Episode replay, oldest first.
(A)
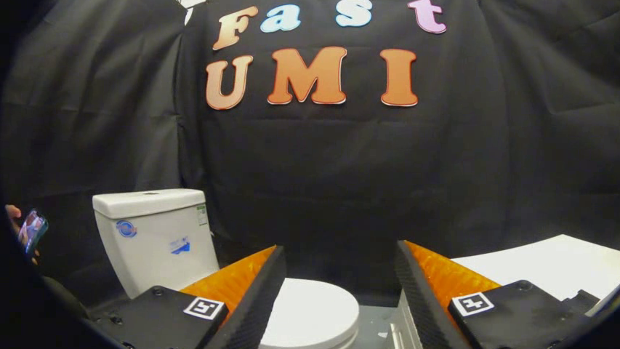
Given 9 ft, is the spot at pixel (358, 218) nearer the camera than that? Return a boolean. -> True
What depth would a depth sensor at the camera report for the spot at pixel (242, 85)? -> Roughly 4.3 ft.
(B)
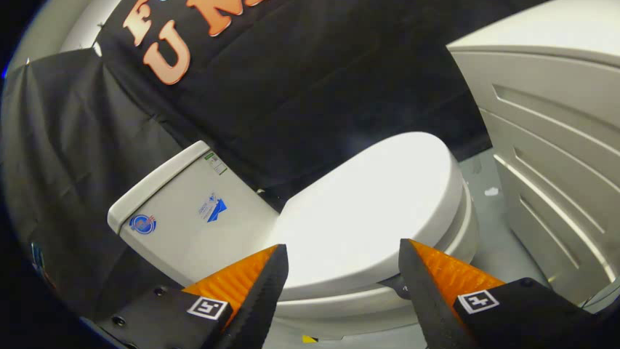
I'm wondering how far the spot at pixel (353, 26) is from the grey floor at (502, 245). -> Roughly 3.7 ft.
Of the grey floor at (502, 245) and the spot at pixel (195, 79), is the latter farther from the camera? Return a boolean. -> True
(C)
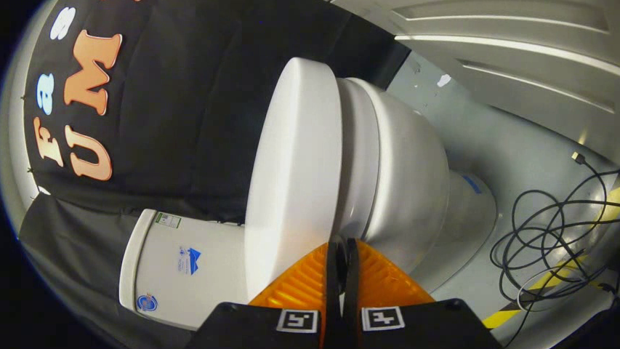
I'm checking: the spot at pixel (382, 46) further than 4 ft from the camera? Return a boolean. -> False
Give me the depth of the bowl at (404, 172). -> Roughly 0.5 ft.
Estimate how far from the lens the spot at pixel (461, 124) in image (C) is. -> Roughly 1.4 ft.
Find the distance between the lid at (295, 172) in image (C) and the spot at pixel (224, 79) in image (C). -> Roughly 3.2 ft.
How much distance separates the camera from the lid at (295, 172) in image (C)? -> Roughly 0.5 ft.
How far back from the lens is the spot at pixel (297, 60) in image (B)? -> Roughly 3.2 ft.
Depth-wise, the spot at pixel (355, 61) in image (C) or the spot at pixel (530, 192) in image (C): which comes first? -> The spot at pixel (530, 192) in image (C).
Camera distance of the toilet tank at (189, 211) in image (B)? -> Roughly 1.8 ft.
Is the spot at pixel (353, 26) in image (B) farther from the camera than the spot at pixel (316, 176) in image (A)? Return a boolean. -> False
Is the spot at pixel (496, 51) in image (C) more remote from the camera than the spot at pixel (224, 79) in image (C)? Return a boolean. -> False
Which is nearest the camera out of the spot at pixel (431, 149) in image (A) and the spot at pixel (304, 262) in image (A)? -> The spot at pixel (431, 149) in image (A).
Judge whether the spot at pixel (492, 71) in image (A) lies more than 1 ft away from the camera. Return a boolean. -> True
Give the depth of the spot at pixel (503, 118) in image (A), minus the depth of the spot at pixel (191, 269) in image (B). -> 1.6 ft.
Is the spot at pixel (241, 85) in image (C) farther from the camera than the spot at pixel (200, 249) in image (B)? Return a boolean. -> True
